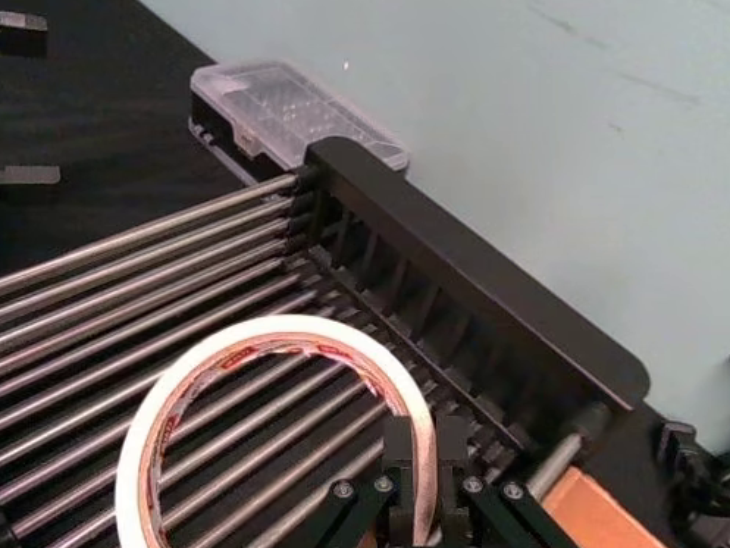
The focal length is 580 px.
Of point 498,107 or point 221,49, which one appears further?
point 221,49

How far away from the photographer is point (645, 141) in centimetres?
29.7

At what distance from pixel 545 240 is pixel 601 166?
0.064 meters

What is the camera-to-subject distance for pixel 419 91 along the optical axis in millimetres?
400

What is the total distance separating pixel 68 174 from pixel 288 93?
165 mm

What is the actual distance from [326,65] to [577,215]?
0.238 meters

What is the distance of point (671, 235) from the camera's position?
12.00 inches

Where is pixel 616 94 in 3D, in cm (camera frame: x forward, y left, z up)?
(29.9, -13.5, 9.7)

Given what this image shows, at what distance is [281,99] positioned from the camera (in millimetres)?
437

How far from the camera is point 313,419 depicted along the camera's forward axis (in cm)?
28.8

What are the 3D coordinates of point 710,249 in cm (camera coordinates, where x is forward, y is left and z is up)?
(29.2, -18.2, 1.3)

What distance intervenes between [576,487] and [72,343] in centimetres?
24.7

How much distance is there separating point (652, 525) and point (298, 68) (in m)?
0.409

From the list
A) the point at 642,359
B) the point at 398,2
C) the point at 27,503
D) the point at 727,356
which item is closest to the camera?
the point at 27,503

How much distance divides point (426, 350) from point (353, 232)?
80 mm

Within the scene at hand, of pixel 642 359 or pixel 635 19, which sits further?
pixel 642 359

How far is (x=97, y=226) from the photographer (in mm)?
373

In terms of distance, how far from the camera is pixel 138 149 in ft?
1.439

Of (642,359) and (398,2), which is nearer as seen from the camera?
(642,359)

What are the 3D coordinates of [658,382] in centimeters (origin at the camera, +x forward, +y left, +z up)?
(34.5, -18.1, -6.7)

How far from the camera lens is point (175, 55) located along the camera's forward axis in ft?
1.827

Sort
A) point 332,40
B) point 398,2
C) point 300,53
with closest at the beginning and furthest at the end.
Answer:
point 398,2, point 332,40, point 300,53

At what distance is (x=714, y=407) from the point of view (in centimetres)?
32.3
